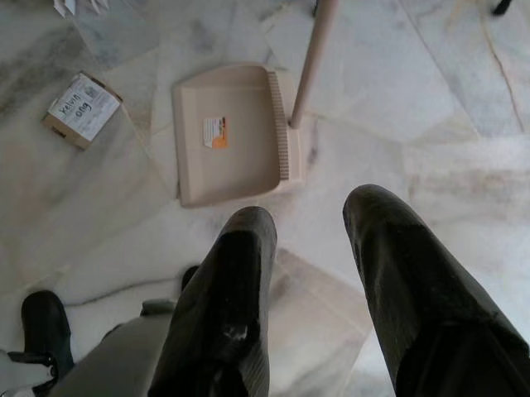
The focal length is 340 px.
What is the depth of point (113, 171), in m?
0.651
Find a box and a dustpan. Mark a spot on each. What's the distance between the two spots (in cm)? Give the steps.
Box: pixel (81, 110), depth ≈ 61.9 cm
Dustpan: pixel (228, 136), depth ≈ 65.8 cm
Gap across the image ≈ 27.4 cm
Depth gap = 65.8 − 61.9 = 3.9 cm
Distance = √(gap across the image² + depth gap²) = √(27.4² + 3.9²) = 27.7 cm
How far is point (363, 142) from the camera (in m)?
0.699
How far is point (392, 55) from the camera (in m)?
0.724
